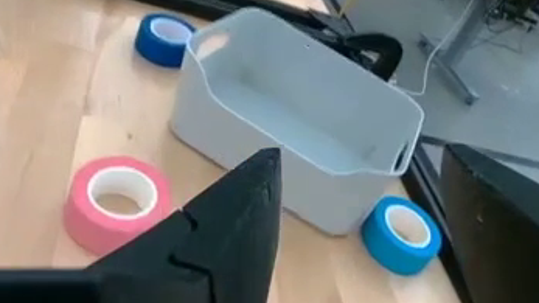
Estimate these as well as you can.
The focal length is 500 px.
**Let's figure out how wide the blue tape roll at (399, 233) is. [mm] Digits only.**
57

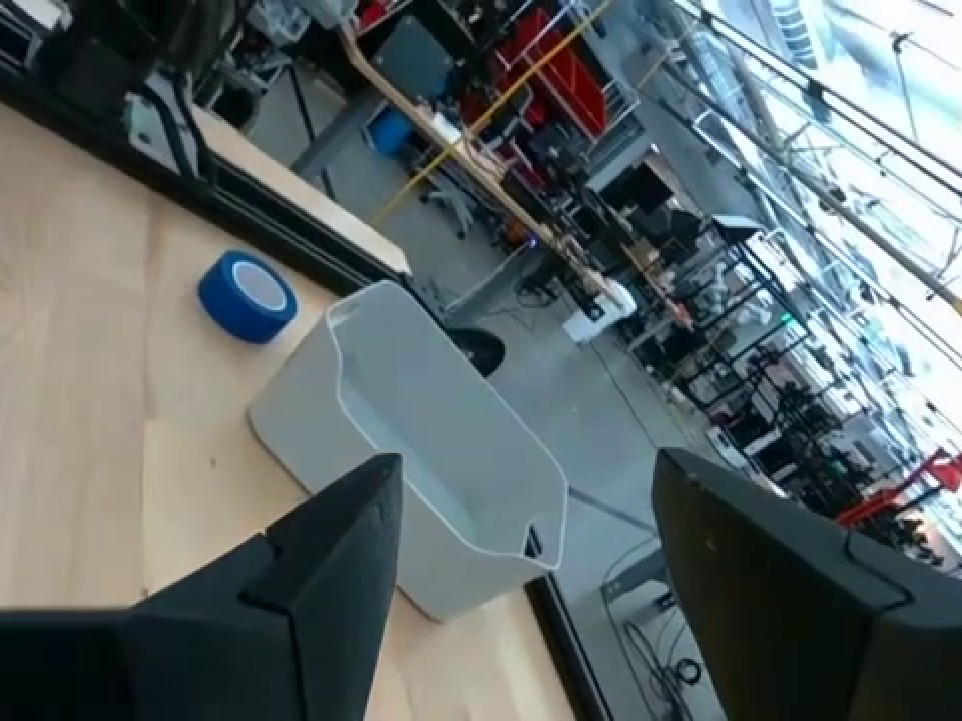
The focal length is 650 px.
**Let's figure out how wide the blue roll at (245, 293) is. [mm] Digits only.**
59

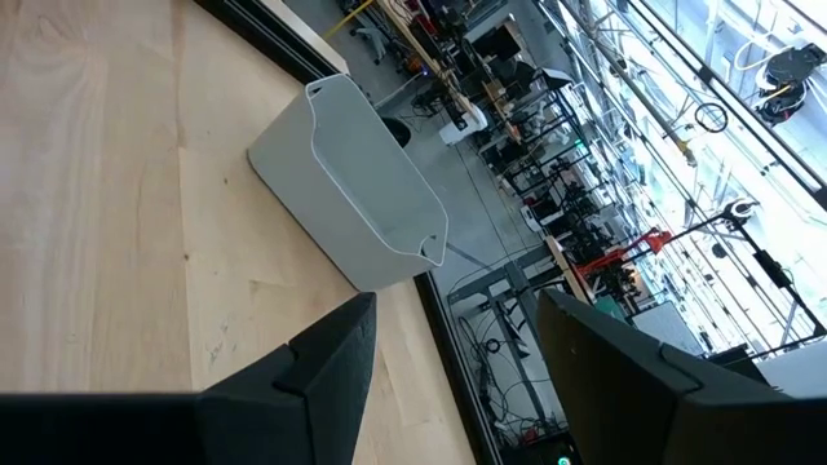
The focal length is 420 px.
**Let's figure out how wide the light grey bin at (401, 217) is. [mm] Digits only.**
182

